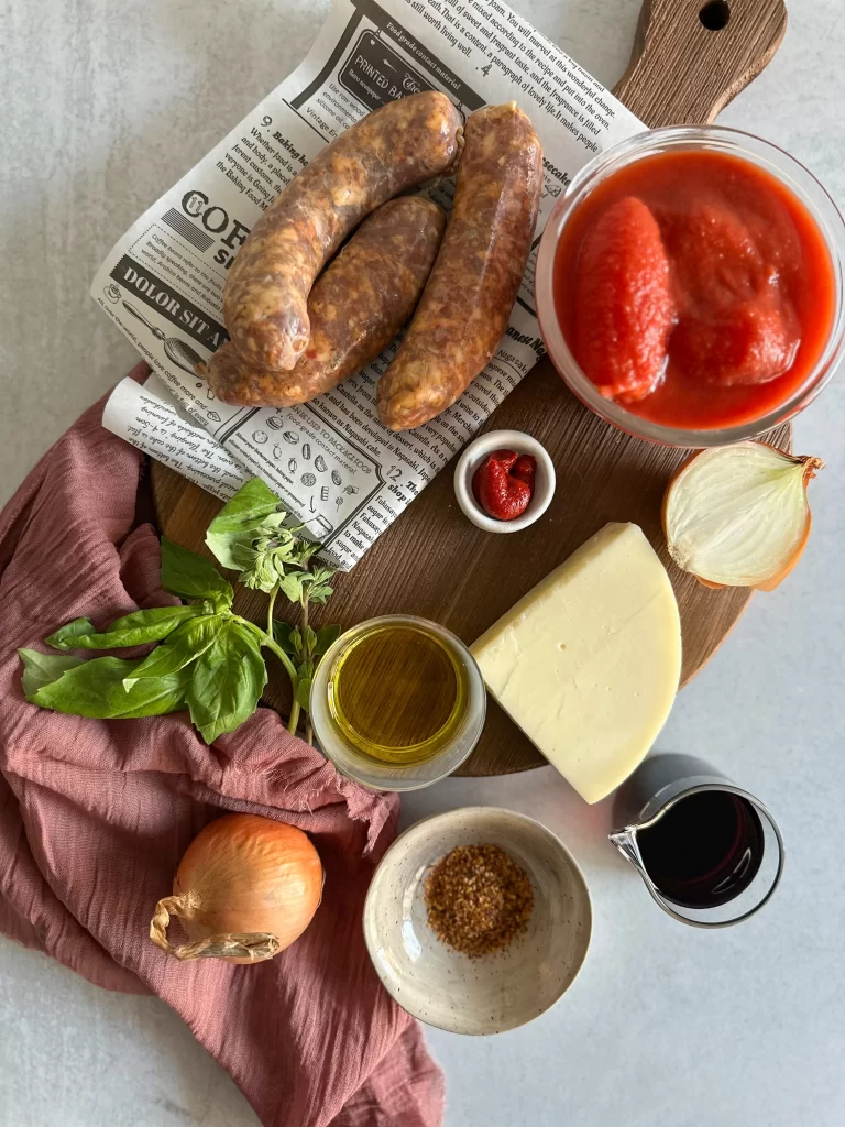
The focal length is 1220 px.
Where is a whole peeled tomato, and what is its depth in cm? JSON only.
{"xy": [624, 302], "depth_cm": 48.8}
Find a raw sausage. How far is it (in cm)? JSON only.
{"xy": [469, 271], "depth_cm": 52.8}
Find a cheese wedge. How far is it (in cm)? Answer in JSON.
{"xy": [591, 659], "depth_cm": 56.2}
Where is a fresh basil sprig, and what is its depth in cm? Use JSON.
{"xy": [199, 631], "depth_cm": 53.9}
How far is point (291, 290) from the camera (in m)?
0.51
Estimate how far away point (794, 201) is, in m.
0.51
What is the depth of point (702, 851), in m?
0.59
